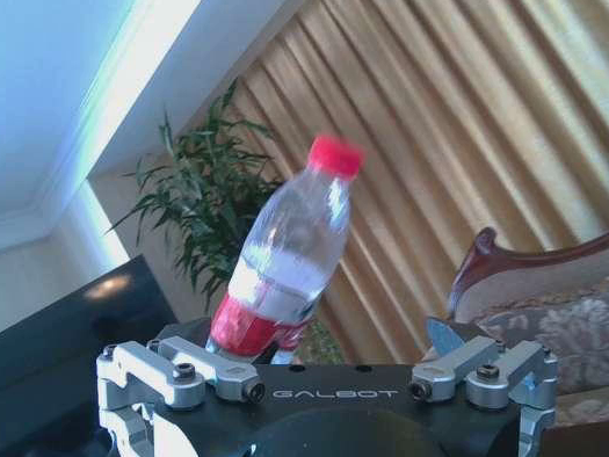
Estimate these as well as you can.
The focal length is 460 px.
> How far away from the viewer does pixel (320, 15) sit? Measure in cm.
241.1 centimetres
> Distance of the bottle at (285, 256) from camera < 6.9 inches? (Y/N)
N
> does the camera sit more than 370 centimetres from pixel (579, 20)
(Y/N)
N
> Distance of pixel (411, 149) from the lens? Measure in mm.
2326 millimetres
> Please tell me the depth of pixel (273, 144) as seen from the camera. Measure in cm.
283.9 centimetres
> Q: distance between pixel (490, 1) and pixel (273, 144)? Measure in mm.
1421 millimetres
